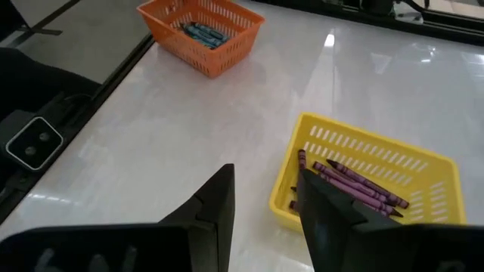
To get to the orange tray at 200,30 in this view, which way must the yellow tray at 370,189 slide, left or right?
Left
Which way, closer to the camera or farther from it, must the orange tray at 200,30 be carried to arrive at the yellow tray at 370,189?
Closer
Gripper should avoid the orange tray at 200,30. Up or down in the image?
Down
